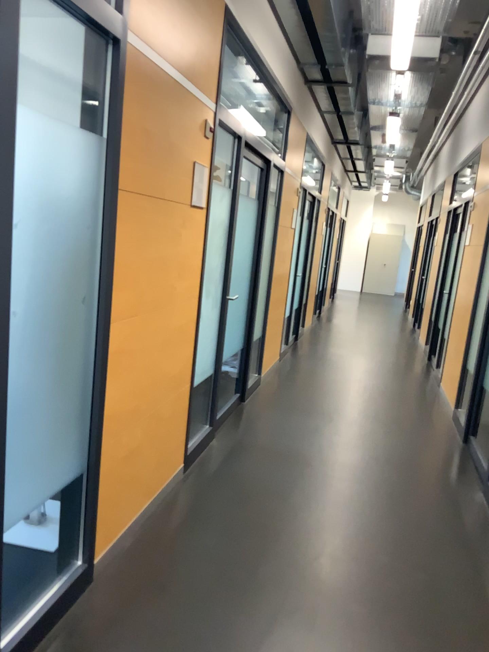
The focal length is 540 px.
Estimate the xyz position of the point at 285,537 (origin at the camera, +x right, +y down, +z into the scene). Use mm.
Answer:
(196, 1054, 2660)

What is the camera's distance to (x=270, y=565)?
7.95 feet

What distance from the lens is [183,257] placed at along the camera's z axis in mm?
2746

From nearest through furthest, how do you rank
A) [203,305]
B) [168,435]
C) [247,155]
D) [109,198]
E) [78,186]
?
[78,186]
[109,198]
[168,435]
[203,305]
[247,155]

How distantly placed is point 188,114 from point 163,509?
6.50 ft

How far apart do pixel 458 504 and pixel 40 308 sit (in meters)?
2.73

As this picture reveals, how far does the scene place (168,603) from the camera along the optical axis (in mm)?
2115

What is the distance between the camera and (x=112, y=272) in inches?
79.3

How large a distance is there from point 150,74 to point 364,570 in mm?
2320

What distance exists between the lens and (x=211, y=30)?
2.71m

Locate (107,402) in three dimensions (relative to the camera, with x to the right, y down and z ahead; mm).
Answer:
(-548, 309, 2127)

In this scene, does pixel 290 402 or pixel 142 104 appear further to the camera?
pixel 290 402

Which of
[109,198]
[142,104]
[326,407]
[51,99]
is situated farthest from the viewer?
[326,407]

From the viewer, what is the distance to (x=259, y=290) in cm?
472

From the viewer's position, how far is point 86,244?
1.89 metres

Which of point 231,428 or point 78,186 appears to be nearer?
point 78,186

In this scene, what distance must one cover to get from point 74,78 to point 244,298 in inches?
104

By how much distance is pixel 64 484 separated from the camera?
193 cm

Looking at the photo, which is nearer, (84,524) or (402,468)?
(84,524)

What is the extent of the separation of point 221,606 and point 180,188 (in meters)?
1.83

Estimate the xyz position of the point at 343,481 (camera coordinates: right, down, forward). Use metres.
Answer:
(0.61, 0.98, 3.36)

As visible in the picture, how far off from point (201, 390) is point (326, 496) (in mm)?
990

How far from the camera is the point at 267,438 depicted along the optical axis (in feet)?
12.9
